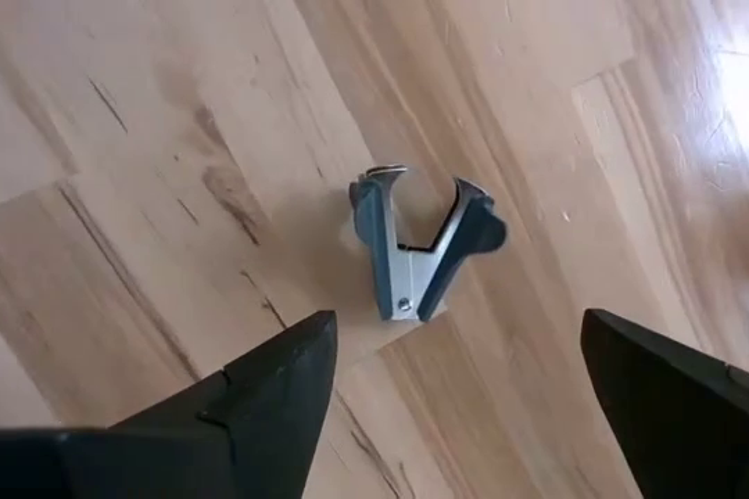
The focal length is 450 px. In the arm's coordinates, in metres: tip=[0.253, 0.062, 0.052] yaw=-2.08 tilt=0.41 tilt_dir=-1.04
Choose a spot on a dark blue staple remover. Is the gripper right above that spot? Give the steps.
Dark blue staple remover: at (416, 261)
Where the gripper would land: (422, 300)
Offset right in the image ≈ -0.002 m
Offset up in the image ≈ 0.014 m
Image right, in the arm's axes = (cos(yaw), sin(yaw)) = (cos(-2.08), sin(-2.08)) = (-0.487, -0.873)
Image up, in the arm's axes = (-sin(yaw), cos(yaw)) = (0.873, -0.487)
Move = offset right × image right + offset up × image up = -0.002 × (-0.487, -0.873) + 0.014 × (0.873, -0.487) = (0.013, -0.005) m
Goal = tip + move = (0.253, 0.062) + (0.013, -0.005) = (0.266, 0.057) m
Length of the move = √(0.013² + (-0.005)²) = 0.014 m
Lined up (within 0.02 m)? 0.014 < 0.02, so yes
